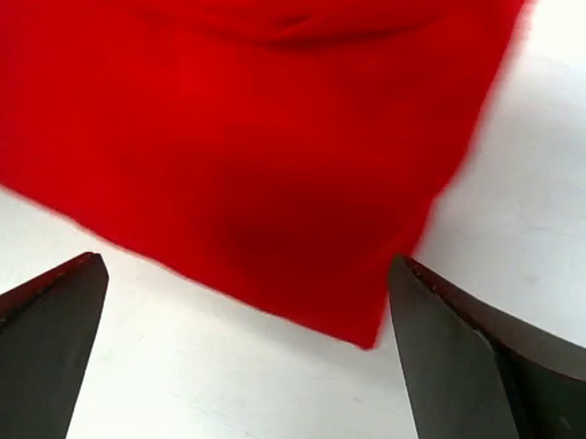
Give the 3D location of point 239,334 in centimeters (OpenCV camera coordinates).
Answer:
(-2.9, 6.0, 27.8)

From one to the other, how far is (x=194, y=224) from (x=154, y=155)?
38 mm

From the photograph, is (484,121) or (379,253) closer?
(484,121)

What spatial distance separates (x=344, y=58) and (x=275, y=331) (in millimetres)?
140

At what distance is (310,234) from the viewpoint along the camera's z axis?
24.3 centimetres

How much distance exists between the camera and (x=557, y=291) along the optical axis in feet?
0.759

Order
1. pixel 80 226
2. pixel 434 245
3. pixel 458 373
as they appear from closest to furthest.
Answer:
pixel 458 373 < pixel 434 245 < pixel 80 226

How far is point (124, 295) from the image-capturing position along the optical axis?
28.7 cm

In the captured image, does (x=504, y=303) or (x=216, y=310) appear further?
(x=216, y=310)

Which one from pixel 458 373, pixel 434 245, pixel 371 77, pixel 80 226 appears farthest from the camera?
pixel 80 226

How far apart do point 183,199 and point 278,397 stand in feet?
0.395

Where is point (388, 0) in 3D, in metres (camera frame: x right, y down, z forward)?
(0.036, -0.082, 0.197)

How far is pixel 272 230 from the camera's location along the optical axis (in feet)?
0.804

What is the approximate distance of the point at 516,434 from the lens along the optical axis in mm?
76

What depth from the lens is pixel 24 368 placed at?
9.8 cm

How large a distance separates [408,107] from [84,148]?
0.154 m

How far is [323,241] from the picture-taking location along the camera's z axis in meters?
0.243

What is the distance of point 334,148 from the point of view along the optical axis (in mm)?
226

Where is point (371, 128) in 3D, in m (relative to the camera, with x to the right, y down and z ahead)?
(0.032, -0.038, 0.221)

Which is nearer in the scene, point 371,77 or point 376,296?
point 371,77

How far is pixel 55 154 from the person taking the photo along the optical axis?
0.257 metres

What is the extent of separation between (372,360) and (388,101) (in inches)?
5.04

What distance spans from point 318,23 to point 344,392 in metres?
0.182
